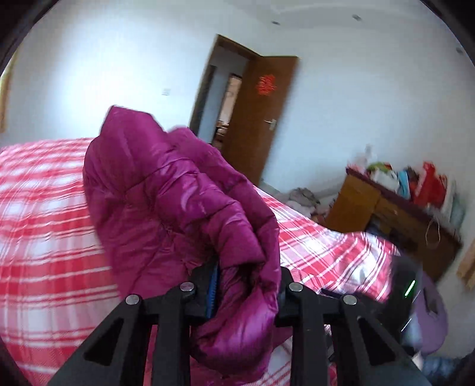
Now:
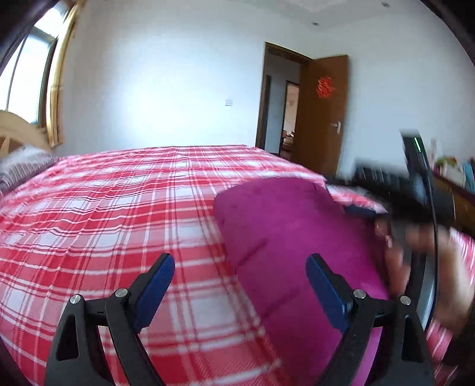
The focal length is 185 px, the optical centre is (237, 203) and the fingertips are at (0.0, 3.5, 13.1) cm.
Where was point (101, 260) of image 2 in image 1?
[39, 268]
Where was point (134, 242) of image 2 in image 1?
[62, 250]
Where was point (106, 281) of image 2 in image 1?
[44, 287]
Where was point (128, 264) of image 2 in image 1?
[59, 270]
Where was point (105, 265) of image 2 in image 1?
[42, 273]
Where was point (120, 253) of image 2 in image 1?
[52, 260]
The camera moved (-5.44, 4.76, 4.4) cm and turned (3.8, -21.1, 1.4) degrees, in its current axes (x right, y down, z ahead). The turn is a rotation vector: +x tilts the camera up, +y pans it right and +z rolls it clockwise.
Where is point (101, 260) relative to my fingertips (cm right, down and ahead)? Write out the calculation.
Match in image 1: (39, 268)
Lens distortion: too large to triangulate
Depth by eye ≈ 22.7 cm
Right of the camera ≈ -21.9 cm
Down from the camera ≈ 9.2 cm
From the fingertips = (right, down, depth) - fingertips = (-21.9, 9.2, 22.7) - (0.0, 3.5, 13.1) = (-21.9, 5.7, 9.6) cm
Between the fingers? no
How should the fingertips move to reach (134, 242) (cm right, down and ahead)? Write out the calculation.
Match in image 1: (62, 250)
Lens distortion: too large to triangulate
Depth by eye ≈ 27.9 cm
Right of the camera ≈ -18.0 cm
Down from the camera ≈ 6.8 cm
From the fingertips = (right, down, depth) - fingertips = (-18.0, 6.8, 27.9) - (0.0, 3.5, 13.1) = (-18.0, 3.3, 14.8) cm
Between the fingers? no
